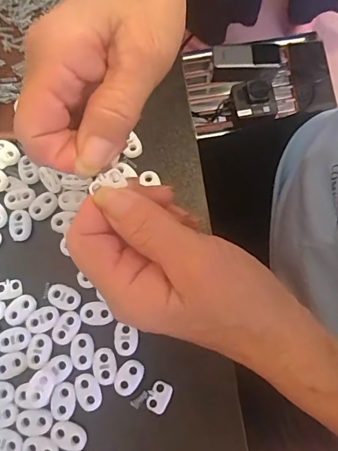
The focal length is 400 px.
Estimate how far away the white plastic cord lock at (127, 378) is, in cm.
25.4
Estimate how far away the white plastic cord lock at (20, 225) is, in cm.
28.4
